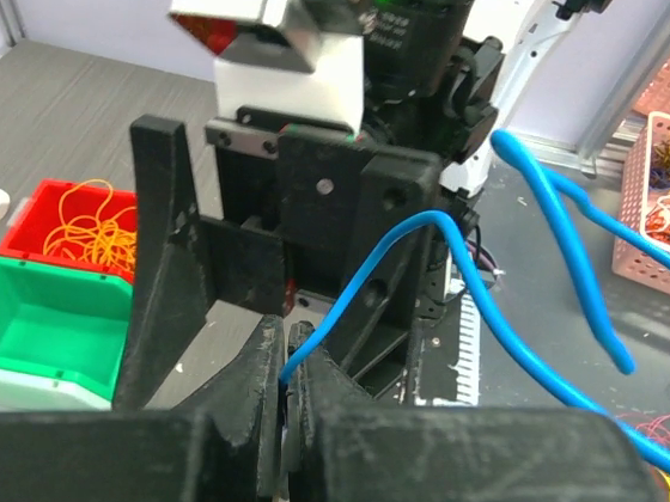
Of the two, pixel 248,121 and pixel 24,279, which one is farther back? Looks like pixel 24,279.
Measure the straight-line distance from pixel 87,325 to pixel 449,161. Report lengths in cm. The distance is about 45.1cm.
Which is nearer to us in this shot, pixel 87,325 or pixel 449,161? pixel 449,161
Find the distance between pixel 578,1 and the camera. Report lengths in cm. Maybe 45.5cm.
Please tell me the depth of pixel 487,351 as seen from the camera. Report lengths in cm. I'd say 62.7cm.
how far away is pixel 55,293 from the camera in this shot
Report lengths in cm. Roughly 54.7cm from the viewpoint.
